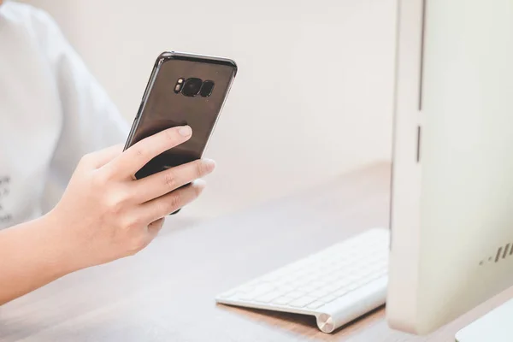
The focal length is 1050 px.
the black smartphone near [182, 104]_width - 7.2 cm
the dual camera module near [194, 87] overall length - 3.5 cm
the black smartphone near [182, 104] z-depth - 96.5 cm
